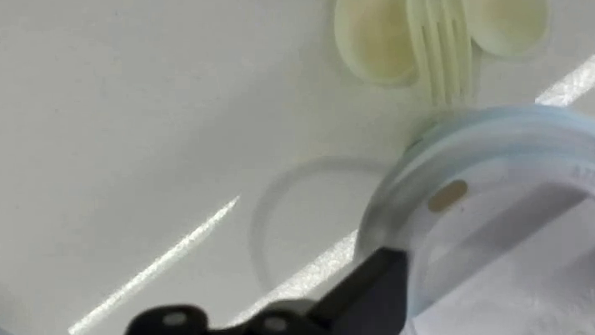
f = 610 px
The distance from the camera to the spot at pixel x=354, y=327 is 0.11 m.
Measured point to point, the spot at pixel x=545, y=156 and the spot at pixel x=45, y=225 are 0.24 m apart.
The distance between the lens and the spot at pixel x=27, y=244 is 0.30 m.
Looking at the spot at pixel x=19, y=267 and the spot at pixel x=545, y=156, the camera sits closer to the spot at pixel x=545, y=156.
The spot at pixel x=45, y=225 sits 0.30 m from the camera.
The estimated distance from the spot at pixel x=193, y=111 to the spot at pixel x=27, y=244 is 0.10 m.
